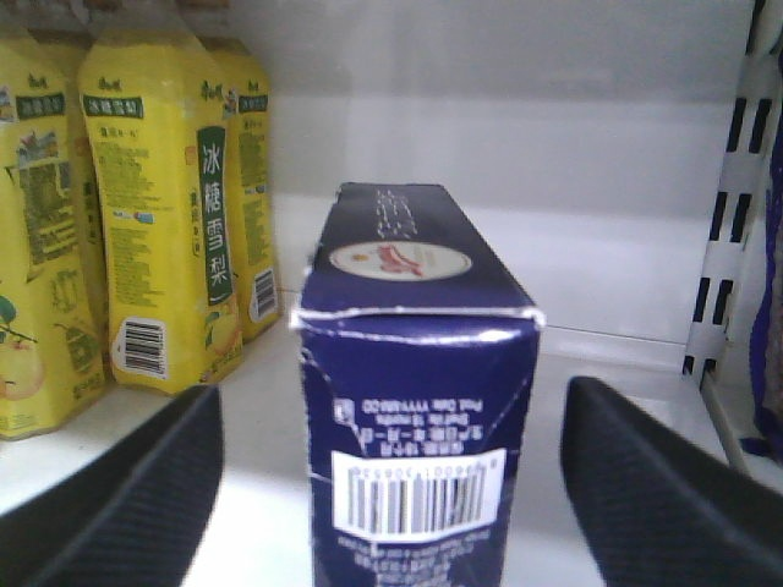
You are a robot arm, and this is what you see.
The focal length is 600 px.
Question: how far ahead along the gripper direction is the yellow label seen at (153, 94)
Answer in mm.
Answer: About 182 mm.

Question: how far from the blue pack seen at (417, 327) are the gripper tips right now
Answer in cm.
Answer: Looks like 2.9 cm.

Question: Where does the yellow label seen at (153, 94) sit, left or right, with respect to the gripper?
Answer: Looks like left.

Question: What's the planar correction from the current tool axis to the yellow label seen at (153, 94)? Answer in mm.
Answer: Move the gripper 104 mm left and 50 mm up.

